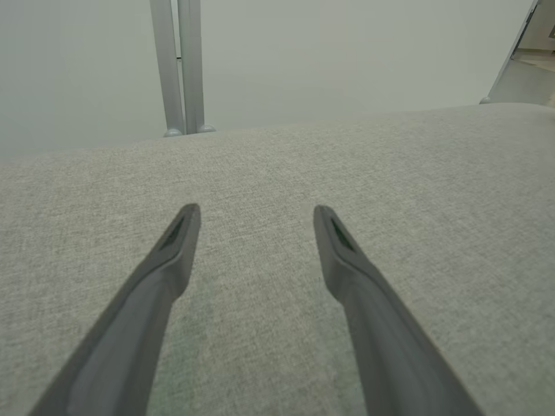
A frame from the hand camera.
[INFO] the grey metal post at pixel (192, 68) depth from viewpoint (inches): 19.5
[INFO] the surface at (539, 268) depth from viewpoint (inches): 5.8
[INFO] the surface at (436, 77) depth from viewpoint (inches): 30.8
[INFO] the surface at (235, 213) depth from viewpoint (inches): 6.1
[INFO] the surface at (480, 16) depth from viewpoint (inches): 28.5
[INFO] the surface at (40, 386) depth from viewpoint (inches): 3.1
